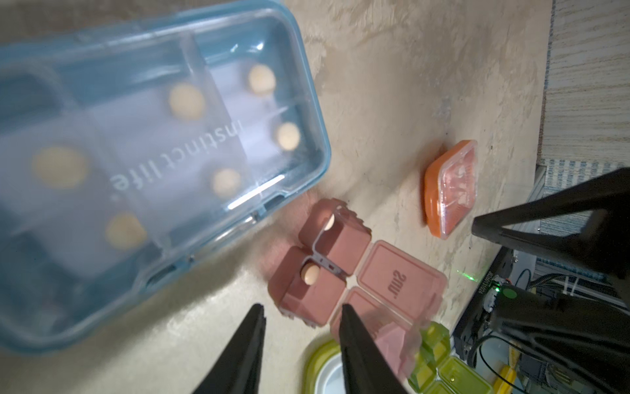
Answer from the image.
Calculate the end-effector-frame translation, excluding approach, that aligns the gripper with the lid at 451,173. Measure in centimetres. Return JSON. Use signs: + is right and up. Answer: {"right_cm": 12, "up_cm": 2}
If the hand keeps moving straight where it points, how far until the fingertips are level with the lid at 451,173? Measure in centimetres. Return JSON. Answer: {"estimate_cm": 11}
